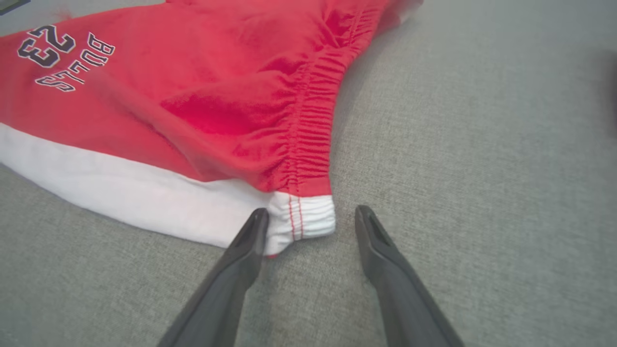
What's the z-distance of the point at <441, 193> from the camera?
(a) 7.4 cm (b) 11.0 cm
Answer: (b)
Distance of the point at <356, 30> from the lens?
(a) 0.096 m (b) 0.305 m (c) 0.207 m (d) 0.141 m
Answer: (d)
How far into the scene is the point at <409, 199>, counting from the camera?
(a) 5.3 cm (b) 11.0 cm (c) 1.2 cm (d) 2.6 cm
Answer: (b)
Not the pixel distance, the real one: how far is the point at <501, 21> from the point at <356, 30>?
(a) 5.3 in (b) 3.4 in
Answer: (a)
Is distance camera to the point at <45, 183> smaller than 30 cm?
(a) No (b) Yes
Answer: (b)
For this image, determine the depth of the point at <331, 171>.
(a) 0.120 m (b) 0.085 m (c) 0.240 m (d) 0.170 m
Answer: (a)
